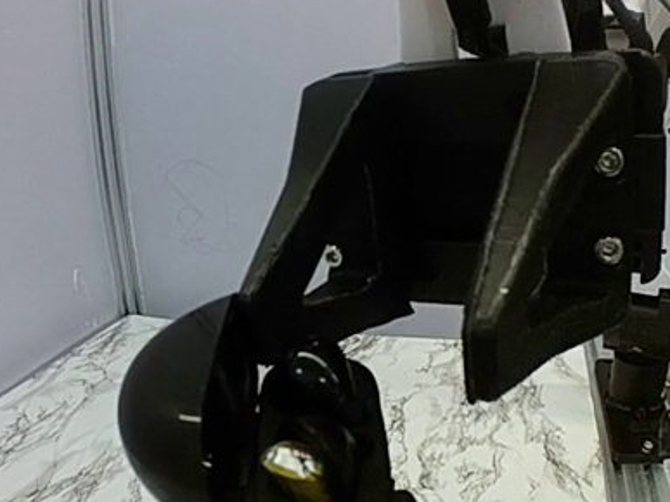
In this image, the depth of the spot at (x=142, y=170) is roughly 36.0 inches.
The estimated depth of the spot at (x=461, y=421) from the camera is 23.0 inches.
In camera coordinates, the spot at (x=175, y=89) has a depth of 33.6 inches.
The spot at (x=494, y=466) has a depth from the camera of 19.9 inches.
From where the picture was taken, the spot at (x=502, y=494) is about 18.3 inches away.
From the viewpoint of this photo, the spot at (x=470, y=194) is 6.1 inches away.
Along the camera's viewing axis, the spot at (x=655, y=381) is 20.5 inches out.
